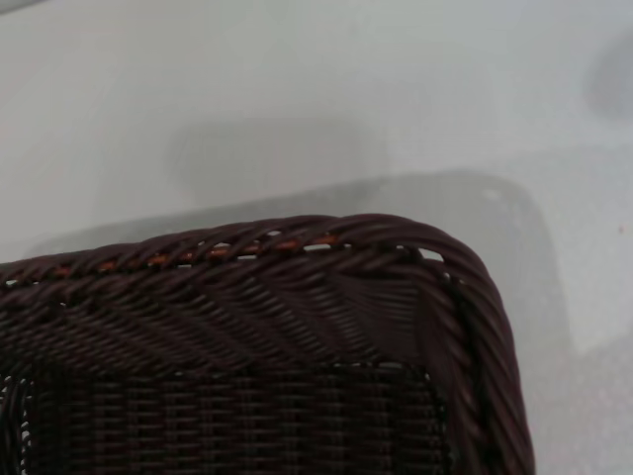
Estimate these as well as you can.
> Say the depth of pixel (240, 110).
34.2 centimetres.
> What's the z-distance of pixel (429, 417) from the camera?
27.3 centimetres.
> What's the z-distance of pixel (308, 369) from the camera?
29.5 centimetres.
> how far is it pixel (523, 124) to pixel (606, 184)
4.7 centimetres.
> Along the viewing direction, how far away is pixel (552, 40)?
29.5 centimetres.
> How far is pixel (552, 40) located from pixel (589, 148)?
5.8 centimetres.
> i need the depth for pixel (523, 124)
29.0 centimetres.
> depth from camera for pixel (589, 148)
28.3 centimetres.
